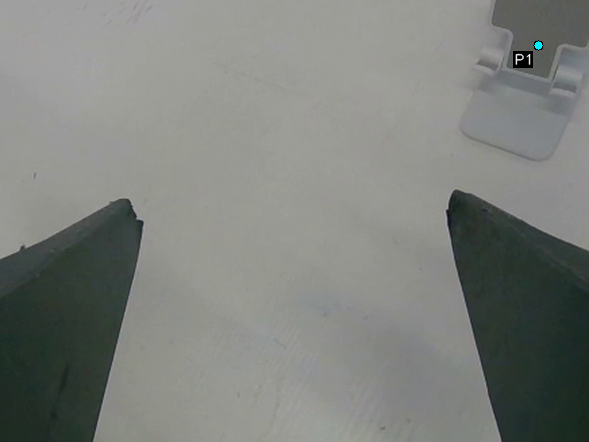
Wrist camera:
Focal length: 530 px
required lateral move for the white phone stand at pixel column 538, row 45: right
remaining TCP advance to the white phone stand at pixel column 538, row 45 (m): 0.182
